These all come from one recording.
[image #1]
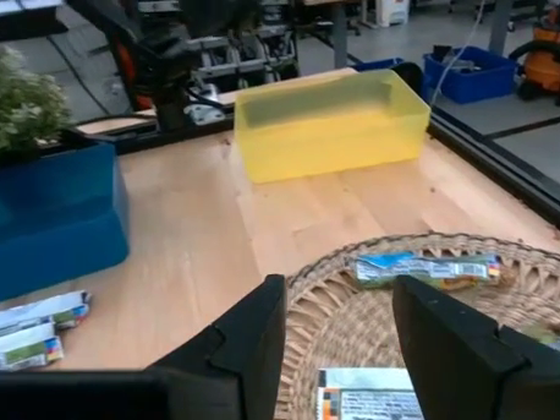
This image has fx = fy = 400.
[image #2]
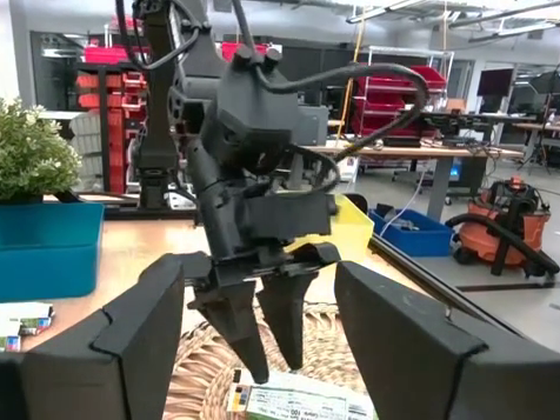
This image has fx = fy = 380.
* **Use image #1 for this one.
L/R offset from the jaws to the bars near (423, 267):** right: 9.1 cm
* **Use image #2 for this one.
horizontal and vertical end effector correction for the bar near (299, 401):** right: 4.4 cm, down: 17.0 cm
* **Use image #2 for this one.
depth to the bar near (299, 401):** 27.3 cm
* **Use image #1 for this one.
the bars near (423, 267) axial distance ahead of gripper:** 20.2 cm
